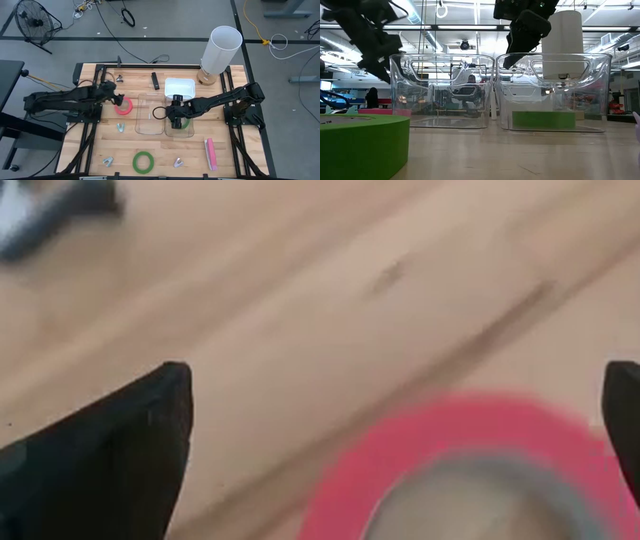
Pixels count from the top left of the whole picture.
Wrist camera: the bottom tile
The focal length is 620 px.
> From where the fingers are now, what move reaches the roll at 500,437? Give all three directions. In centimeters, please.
Right 4.1 cm; down 6.4 cm; forward 8.3 cm.
